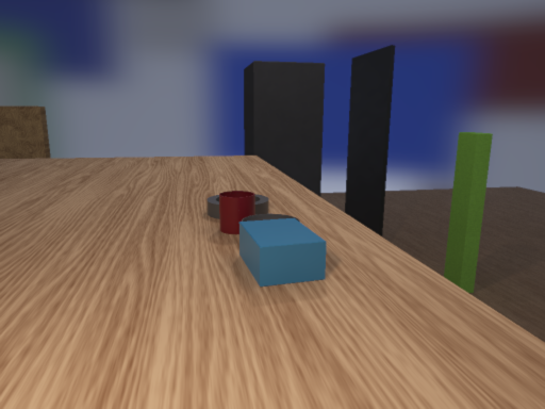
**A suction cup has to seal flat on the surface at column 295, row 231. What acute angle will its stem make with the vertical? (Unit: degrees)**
0°

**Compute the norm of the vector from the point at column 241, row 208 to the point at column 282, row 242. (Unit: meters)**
0.175 m

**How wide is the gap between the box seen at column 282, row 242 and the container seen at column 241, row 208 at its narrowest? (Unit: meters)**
0.085 m

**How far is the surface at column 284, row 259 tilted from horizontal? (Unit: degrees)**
90°

